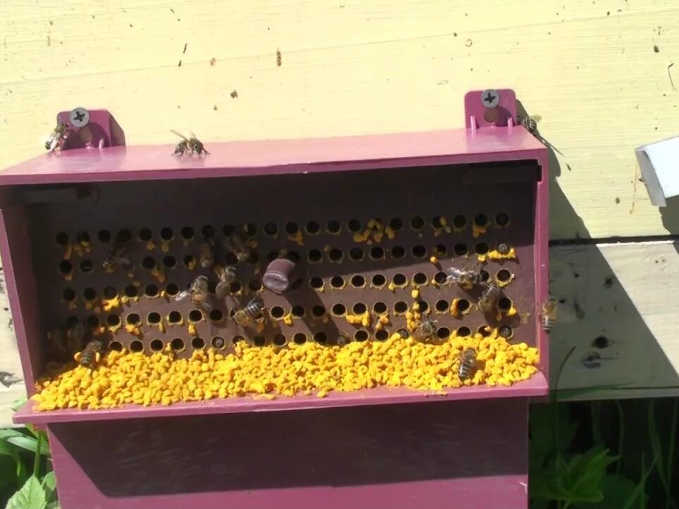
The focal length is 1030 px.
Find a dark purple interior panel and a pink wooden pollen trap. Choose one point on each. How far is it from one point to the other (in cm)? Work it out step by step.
Dark purple interior panel: pixel (284, 234), depth ≈ 42.6 cm
Pink wooden pollen trap: pixel (322, 248), depth ≈ 42.7 cm
Difference in the image plane ≈ 1.7 cm
Depth difference = 42.7 - 42.6 = 0.1 cm
Total distance = √(difference in the image plane² + depth difference²) = √(1.7² + 0.1²) = 1.7 cm
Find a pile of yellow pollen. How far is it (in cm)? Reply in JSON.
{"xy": [282, 371], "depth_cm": 41.5}
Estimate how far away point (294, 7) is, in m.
0.455
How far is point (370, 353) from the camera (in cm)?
42.3
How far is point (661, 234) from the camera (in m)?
0.481
